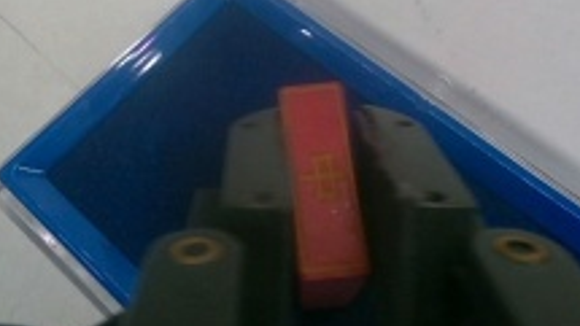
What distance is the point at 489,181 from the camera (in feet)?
0.448

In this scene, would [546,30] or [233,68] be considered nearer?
[233,68]

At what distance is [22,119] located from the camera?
0.525 feet

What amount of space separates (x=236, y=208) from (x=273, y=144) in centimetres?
2.0

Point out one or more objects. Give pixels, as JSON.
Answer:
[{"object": "small red block", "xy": [322, 198]}]

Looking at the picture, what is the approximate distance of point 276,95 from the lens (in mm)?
145

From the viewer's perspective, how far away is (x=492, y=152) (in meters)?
0.136

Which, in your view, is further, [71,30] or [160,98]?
[71,30]

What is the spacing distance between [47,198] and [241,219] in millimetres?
78

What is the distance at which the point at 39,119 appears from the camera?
16.0cm

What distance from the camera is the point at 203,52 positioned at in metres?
0.150

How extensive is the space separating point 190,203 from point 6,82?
73mm

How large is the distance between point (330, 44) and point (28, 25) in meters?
0.092

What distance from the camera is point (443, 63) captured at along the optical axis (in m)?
0.165

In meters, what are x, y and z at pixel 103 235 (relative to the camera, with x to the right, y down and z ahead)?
(-0.042, 0.016, 0.133)

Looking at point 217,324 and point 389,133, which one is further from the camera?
point 389,133

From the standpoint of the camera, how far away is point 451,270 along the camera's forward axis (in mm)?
76

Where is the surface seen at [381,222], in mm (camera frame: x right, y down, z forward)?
(13, 8, 84)
